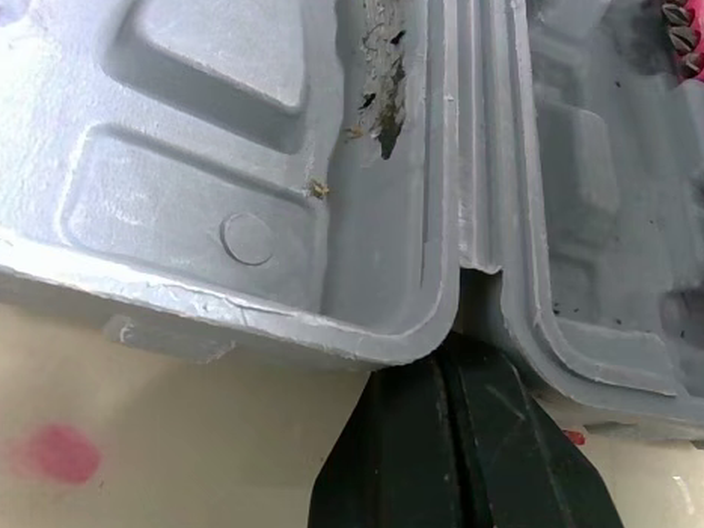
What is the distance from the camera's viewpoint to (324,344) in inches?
2.74

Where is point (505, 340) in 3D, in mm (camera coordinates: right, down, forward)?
(21, 10, 81)

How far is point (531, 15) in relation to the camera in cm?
13.8

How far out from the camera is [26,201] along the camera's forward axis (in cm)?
8.3

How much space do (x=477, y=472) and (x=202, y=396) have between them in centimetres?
4.8

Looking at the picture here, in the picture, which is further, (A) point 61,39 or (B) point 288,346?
(A) point 61,39

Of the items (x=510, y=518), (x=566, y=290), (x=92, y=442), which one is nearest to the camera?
(x=510, y=518)

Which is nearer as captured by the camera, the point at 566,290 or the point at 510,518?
the point at 510,518

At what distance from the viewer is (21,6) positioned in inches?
3.62

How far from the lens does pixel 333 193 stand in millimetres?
102

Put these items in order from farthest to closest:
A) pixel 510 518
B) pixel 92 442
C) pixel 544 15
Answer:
pixel 544 15 > pixel 92 442 > pixel 510 518

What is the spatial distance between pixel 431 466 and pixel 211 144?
0.063 m

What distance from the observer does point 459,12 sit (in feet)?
0.343

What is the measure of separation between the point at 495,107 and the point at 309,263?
0.039 m

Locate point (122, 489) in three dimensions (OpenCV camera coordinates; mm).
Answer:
(-33, 33, 86)

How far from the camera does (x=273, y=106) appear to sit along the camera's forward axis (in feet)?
0.331

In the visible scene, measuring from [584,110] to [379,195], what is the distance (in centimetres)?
5.9

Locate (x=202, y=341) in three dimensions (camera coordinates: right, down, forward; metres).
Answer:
(-0.019, 0.010, 0.075)

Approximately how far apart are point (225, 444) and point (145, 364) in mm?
17

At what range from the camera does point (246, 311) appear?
6.6cm

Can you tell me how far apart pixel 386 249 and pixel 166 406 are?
0.041 meters

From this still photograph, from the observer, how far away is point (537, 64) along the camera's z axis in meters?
0.133
